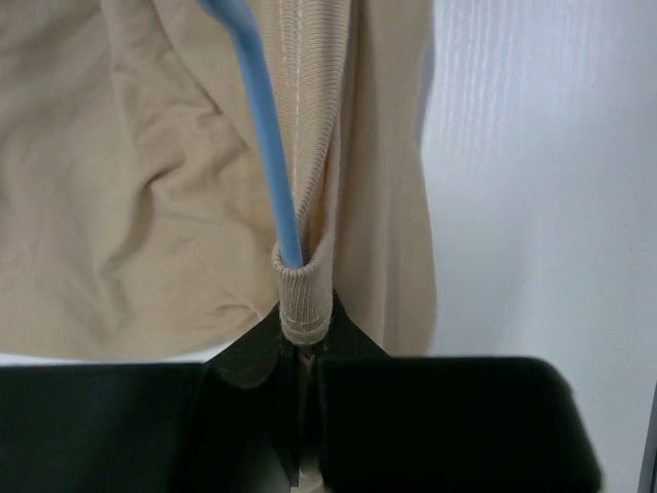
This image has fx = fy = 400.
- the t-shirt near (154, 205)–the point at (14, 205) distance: 11.4 centimeters
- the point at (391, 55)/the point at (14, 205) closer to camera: the point at (391, 55)
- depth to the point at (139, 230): 26.6 centimeters
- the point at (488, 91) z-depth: 20.9 centimeters
